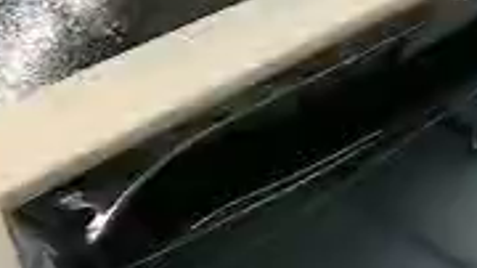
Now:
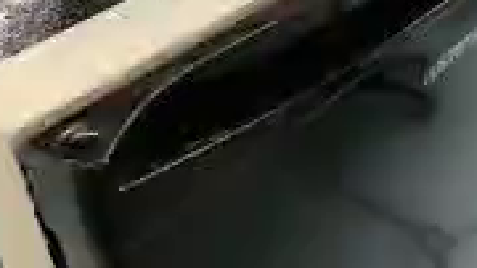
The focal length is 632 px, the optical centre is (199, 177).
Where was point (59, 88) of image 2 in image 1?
[60, 144]
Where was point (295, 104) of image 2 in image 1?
[325, 173]
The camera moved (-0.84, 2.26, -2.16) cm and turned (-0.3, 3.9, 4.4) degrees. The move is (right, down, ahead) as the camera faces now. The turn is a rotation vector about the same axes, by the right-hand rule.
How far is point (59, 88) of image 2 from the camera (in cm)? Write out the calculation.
Match in image 1: (60, 144)
Lens distortion: small
Corrected for the turn = (60, 144) rotated by (0.3, -3.9, -4.4) degrees = (12, 153)
Parallax in y = 153 - 88 = 65 px
Pixels from centre = 153 - 177 = -24 px
Depth = (focal length · move down - pixels from centre · move ahead) / parallax = (632 · 2.26 - (-24) · (-2.16)) / 65 = (1428.32 - 51.84) / 65 = 1376.48 / 65 = 21.2 cm
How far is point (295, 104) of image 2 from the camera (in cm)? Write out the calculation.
Match in image 1: (325, 173)
Lens distortion: small
Corrected for the turn = (325, 173) rotated by (0.3, -3.9, -4.4) degrees = (280, 162)
Parallax in y = 162 - 104 = 58 px
Pixels from centre = 162 - 177 = -15 px
Depth = (focal length · move down - pixels from centre · move ahead) / parallax = (632 · 2.26 - (-15) · (-2.16)) / 58 = (1428.32 - 32.4) / 58 = 1395.92 / 58 = 24.1 cm
